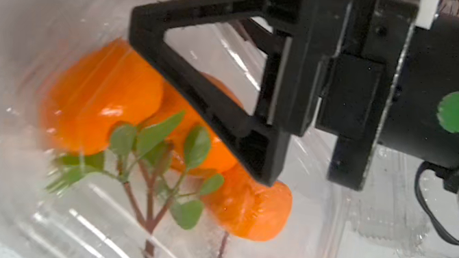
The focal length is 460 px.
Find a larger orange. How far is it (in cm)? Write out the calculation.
Pixel: (107, 91)
Opposite edges: (73, 64), (117, 124)
Size in the image = √((117 − 73)² + (124 − 64)²) = 74 px
Physical size ≈ 3.8 cm
Distance = focal length × physical size / size in the image = 460 × 3.8 / 74 = 23.6 cm
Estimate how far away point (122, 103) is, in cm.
22.7
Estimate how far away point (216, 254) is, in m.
0.320
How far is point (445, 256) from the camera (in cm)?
58.1
